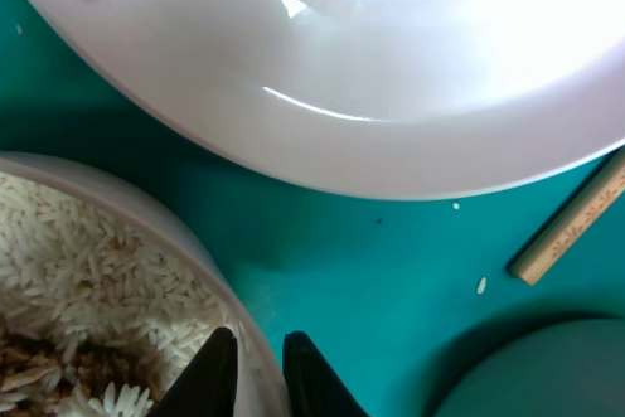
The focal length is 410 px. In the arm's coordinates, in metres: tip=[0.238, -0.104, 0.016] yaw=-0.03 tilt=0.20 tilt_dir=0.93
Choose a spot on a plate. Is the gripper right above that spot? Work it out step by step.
Plate: at (381, 87)
Going straight down, the gripper lands at: (257, 349)
Offset right in the picture ≈ 0.032 m
Offset up in the picture ≈ 0.058 m
Picture right, in the arm's axes = (cos(yaw), sin(yaw)) = (cos(-0.03), sin(-0.03)) = (1.000, -0.030)
Picture up, in the arm's axes = (-sin(yaw), cos(yaw)) = (0.030, 1.000)
Move = offset right × picture right + offset up × picture up = 0.032 × (1.000, -0.030) + 0.058 × (0.030, 1.000) = (0.034, 0.057) m
Goal = tip + move = (0.238, -0.104) + (0.034, 0.057) = (0.272, -0.047) m
Distance to move = √(0.034² + 0.057²) = 0.066 m
Lined up (within 0.02 m)? 0.066 ≥ 0.02, so no
